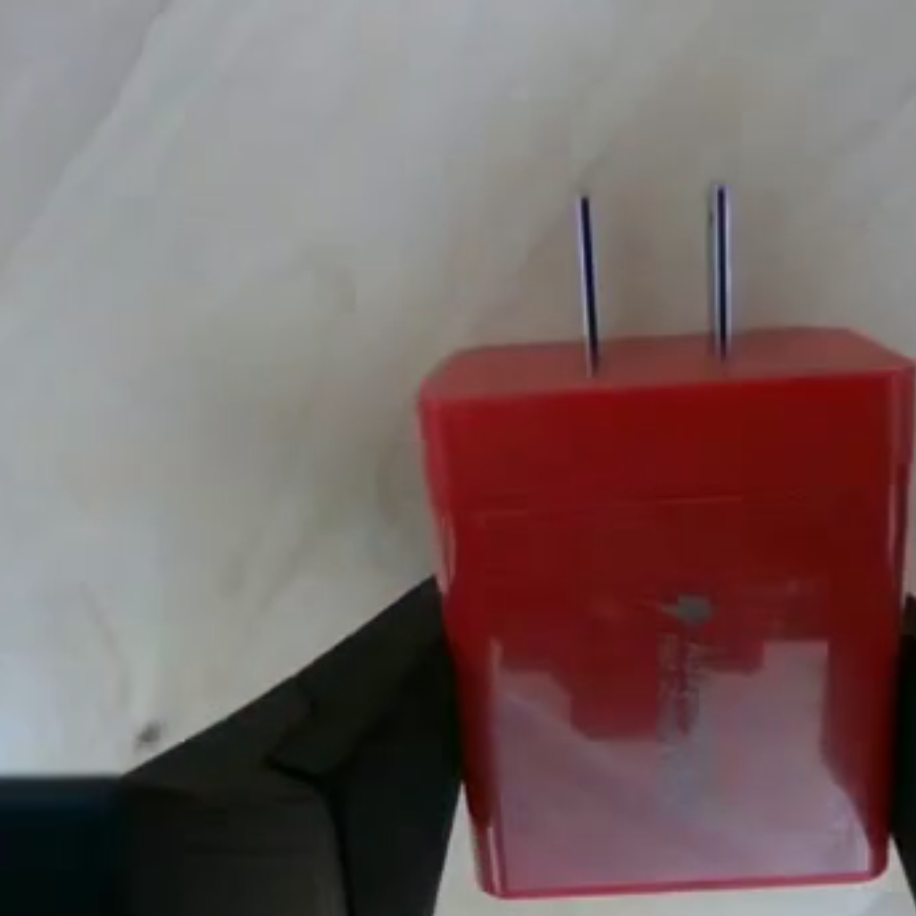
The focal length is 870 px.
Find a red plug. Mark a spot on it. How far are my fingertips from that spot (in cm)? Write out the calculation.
Where the fingertips would meet: at (658, 612), depth ≈ 11.0 cm
Red plug: at (668, 475), depth ≈ 7.7 cm
Ahead = object depth - fingertip depth = 7.7 - 11.0 = -3.3 cm
Right of the fingertips ≈ -0.2 cm
Down from the fingertips ≈ -1.8 cm
Total distance = √(ahead² + right² + down²) = √((-3.3)² + (-0.2)² + (-1.8)²) = 3.8 cm
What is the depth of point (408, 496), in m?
0.10
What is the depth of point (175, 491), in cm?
10.4
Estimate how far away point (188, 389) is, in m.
0.10
